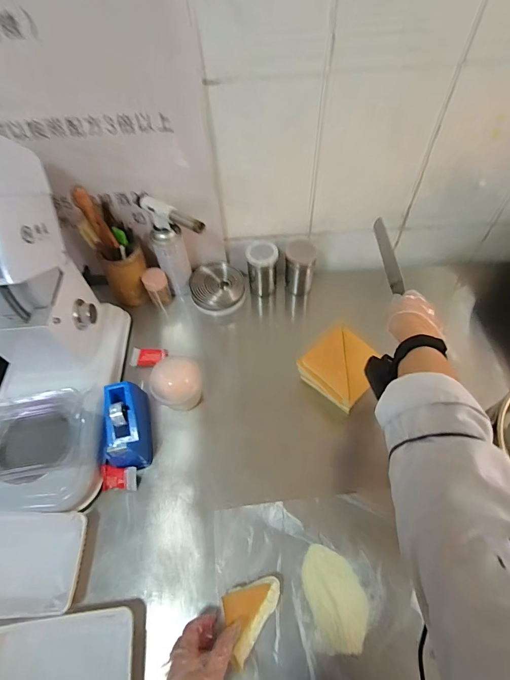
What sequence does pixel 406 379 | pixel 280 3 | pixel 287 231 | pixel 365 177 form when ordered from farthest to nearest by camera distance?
pixel 287 231
pixel 365 177
pixel 280 3
pixel 406 379

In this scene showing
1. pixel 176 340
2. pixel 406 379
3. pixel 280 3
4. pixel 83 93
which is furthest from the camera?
pixel 176 340

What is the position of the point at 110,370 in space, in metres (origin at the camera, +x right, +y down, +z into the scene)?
(-0.283, 0.060, 0.698)

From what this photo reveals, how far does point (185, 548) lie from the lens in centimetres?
54.7

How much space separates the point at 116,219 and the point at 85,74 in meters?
0.251

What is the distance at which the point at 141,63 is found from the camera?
1.686 feet

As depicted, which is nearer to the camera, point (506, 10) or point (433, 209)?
point (506, 10)

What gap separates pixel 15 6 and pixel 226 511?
2.502 ft

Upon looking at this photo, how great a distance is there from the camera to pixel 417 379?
36.1 centimetres

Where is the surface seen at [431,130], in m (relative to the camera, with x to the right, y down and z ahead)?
(0.300, -0.357, 0.608)

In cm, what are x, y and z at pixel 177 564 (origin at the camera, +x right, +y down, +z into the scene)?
(-11.6, 33.8, 53.6)

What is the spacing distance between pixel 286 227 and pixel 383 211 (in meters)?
0.203

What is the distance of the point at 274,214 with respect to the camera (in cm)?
72.5

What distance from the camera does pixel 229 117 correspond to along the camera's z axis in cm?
58.0

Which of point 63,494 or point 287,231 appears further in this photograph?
point 287,231

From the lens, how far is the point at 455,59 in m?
0.522

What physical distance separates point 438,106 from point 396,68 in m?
0.100

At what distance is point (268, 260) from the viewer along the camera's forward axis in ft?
2.417

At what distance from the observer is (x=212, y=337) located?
1081 millimetres

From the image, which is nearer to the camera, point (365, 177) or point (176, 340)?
point (365, 177)

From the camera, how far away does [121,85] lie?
1.760ft

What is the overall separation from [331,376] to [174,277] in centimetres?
40.3

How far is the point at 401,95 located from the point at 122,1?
16.38 inches
